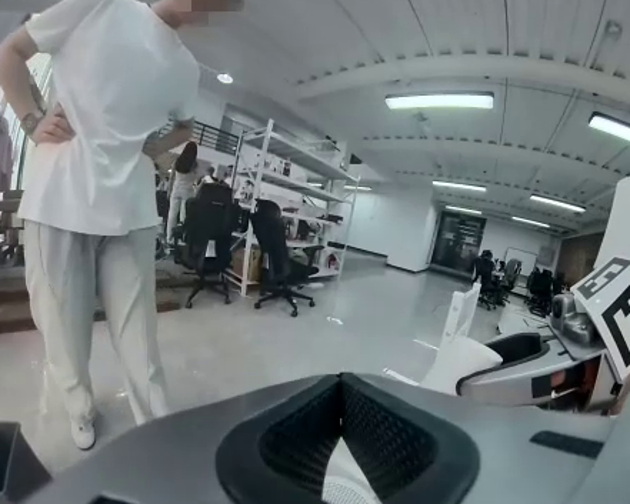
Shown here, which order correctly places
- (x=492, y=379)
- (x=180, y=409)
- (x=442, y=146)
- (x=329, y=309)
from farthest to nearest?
(x=442, y=146) > (x=329, y=309) > (x=180, y=409) > (x=492, y=379)

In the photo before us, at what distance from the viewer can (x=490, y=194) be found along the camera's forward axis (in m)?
4.336

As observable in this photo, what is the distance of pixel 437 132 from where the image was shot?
301.7 cm

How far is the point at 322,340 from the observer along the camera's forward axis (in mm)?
1744

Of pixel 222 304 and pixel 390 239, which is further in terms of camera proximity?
pixel 390 239

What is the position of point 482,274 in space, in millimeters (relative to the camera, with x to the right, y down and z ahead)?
(3381, 418, 3616)

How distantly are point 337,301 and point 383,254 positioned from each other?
3342 mm

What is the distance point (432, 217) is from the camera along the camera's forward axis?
5085mm

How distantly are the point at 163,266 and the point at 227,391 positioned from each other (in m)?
1.791

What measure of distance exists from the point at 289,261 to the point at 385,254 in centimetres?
419.8

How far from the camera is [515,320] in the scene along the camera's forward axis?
2052 millimetres

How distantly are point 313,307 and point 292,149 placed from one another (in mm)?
1962

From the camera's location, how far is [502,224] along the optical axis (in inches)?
173.84

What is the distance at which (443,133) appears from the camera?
2994 mm

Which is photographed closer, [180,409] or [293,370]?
[180,409]

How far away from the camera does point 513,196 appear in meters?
3.944

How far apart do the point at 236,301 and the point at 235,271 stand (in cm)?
54.7

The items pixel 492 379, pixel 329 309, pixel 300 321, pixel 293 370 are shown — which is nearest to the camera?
pixel 492 379

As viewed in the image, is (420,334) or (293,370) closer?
(293,370)

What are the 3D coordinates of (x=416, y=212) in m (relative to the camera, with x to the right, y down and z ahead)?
(2.565, -1.058, 5.117)

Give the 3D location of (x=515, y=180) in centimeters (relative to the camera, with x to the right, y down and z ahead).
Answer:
(428.2, -167.0, 347.9)

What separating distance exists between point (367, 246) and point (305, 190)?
3290mm

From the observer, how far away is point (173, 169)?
9.639 feet
